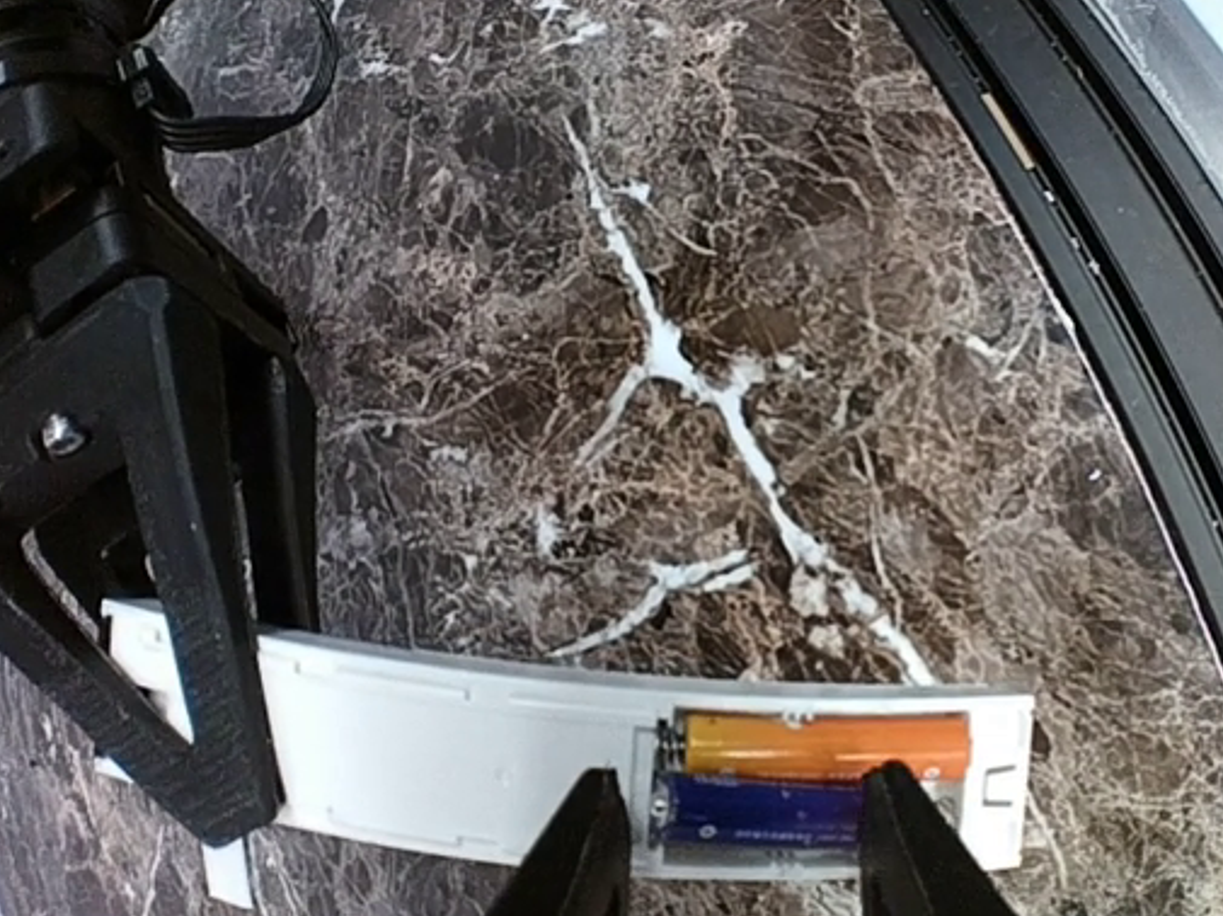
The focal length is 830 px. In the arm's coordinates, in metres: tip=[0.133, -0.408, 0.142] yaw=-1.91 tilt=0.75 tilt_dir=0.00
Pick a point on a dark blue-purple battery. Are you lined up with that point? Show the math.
Dark blue-purple battery: pixel (701, 810)
Going straight down, the gripper lands at: (779, 773)
Error right in the image ≈ -0.009 m
Error up in the image ≈ -0.004 m
Image right, in the arm's axes = (cos(yaw), sin(yaw)) = (cos(-1.91), sin(-1.91)) = (-0.333, -0.943)
Image up, in the arm's axes = (-sin(yaw), cos(yaw)) = (0.943, -0.333)
Move = error right · image right + error up · image up = -0.009 · (-0.333, -0.943) + (-0.004) · (0.943, -0.333) = (-0.001, 0.010) m
Goal = tip + move = (0.133, -0.408) + (-0.001, 0.010) = (0.132, -0.398) m
Length of the move = √((-0.001)² + 0.010²) = 0.010 m
Lined up (within 0.02 m)? 0.010 < 0.02, so yes
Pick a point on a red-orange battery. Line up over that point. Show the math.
Red-orange battery: pixel (727, 745)
Going straight down, the gripper lands at: (779, 773)
Error right in the image ≈ -0.007 m
Error up in the image ≈ 0.005 m
Image right, in the arm's axes = (cos(yaw), sin(yaw)) = (cos(-1.91), sin(-1.91)) = (-0.333, -0.943)
Image up, in the arm's axes = (-sin(yaw), cos(yaw)) = (0.943, -0.333)
Move = error right · image right + error up · image up = -0.007 · (-0.333, -0.943) + 0.005 · (0.943, -0.333) = (0.007, 0.005) m
Goal = tip + move = (0.133, -0.408) + (0.007, 0.005) = (0.140, -0.403) m
Length of the move = √(0.007² + 0.005²) = 0.009 m
Already lined up (within 0.02 m)? 0.009 < 0.02, so yes
